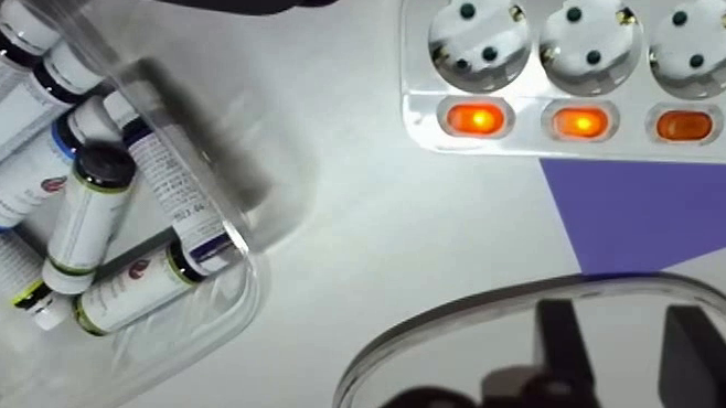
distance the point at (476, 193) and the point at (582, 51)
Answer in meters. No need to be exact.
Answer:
0.09 m.
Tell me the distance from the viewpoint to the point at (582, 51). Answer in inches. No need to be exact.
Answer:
13 in.
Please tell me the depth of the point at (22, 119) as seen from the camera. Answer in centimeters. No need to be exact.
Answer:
36 cm.
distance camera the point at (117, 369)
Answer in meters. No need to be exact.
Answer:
0.42 m.
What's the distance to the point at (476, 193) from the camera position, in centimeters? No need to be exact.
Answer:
38 cm.
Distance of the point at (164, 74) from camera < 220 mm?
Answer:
No.
